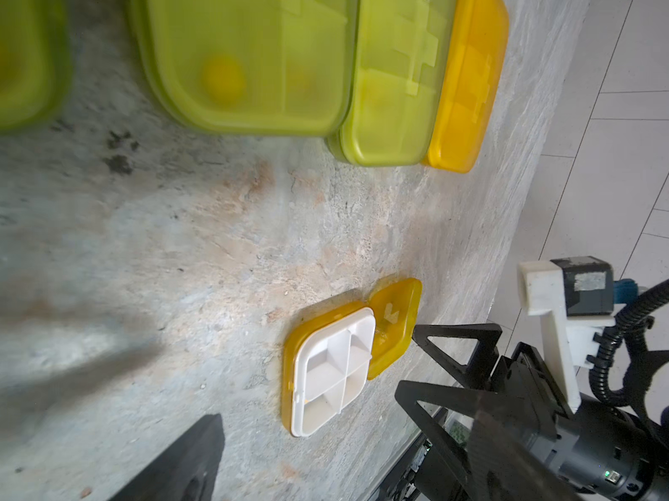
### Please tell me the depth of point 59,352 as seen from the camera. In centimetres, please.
Approx. 8.1 centimetres.

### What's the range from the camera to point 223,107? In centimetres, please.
Approx. 7.8 centimetres.

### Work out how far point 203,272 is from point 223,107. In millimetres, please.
Approx. 55 millimetres.

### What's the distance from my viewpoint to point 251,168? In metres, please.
Approx. 0.107 metres.

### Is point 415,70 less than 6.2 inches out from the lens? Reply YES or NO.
YES.

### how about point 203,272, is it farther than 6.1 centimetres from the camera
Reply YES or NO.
YES.

